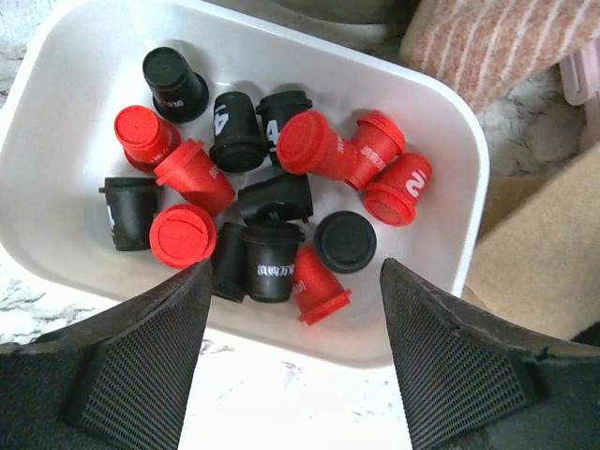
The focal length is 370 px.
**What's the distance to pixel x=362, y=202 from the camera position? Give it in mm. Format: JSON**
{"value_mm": 241}

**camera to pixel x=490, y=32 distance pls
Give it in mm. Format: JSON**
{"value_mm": 214}

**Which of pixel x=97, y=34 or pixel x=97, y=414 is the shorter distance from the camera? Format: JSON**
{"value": "pixel x=97, y=414"}

